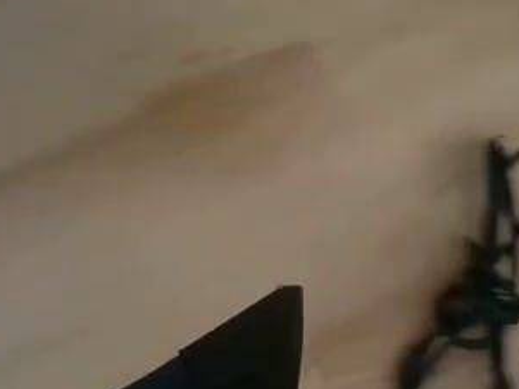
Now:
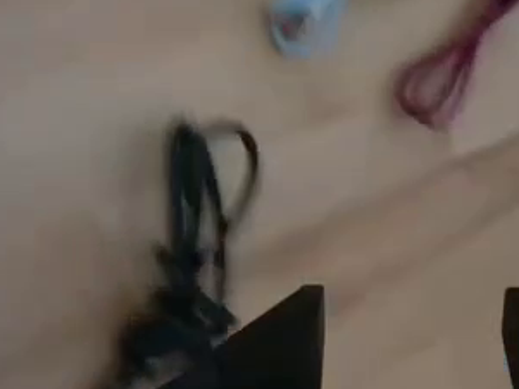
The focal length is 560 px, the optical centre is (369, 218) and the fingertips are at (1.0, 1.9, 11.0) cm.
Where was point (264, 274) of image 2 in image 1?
out of view
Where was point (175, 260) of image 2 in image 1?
[482, 253]
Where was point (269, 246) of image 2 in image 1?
out of view
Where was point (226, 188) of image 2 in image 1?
out of view
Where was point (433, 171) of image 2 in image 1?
out of view
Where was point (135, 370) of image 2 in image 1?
[447, 331]
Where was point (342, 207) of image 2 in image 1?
out of view
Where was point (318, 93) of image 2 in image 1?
out of view
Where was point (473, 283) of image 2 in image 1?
out of view
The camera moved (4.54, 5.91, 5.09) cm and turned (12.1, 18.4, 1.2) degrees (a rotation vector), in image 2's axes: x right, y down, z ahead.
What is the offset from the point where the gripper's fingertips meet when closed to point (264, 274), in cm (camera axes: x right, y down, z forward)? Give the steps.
Match in image 1: out of view, so can't triangulate
Depth by eye ≈ 26.1 cm
Right of the camera = (x - centre x) * depth / focal length = (264 - 369) * 26.1 / 560 = -4.9 cm
Down from the camera = (y - centre y) * depth / focal length = (274 - 218) * 26.1 / 560 = 2.6 cm
From the fingertips = (right, down, depth) - fingertips = (-4.9, 2.6, 26.1) - (1.0, 1.9, 11.0) = (-5.9, 0.7, 15.1) cm
Between the fingers? no
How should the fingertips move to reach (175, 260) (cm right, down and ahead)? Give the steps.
Match in image 1: (482, 253)
Lens distortion: small
Corrected for the turn = (482, 253) rotated by (-12.1, -18.4, -1.2) degrees = (302, 374)
Disparity in x = 302 - 175 = 127 px
Pixels from centre = 302 - 369 = -67 px
Depth = (focal length * move right - pixels from centre * move ahead) / disparity = (560 * 4.54 - (-67) * 5.09) / 127 = (2542.4 - (-341.03)) / 127 = 2883.43 / 127 = 22.7 cm
Right of the camera = (x - centre x) * depth / focal length = (175 - 369) * 22.7 / 560 = -7.9 cm
Down from the camera = (y - centre y) * depth / focal length = (260 - 218) * 22.7 / 560 = 1.7 cm
From the fingertips = (right, down, depth) - fingertips = (-7.9, 1.7, 22.7) - (1.0, 1.9, 11.0) = (-8.9, -0.2, 11.7) cm
Between the fingers? no
